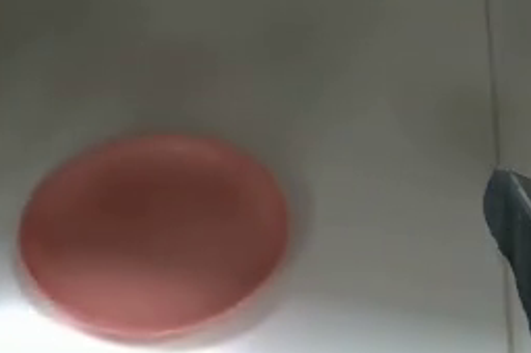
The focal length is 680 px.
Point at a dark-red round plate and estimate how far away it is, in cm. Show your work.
Position in the image: (152, 233)
Opposite edges: (17, 239), (289, 239)
Apparent size = 289 - 17 = 272 px
Actual size: about 17.3 cm
Distance = focal length * actual size / apparent size = 680 * 17.3 / 272 = 43.2 cm
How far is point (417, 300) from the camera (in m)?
0.405
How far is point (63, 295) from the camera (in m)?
0.404
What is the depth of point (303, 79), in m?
0.575
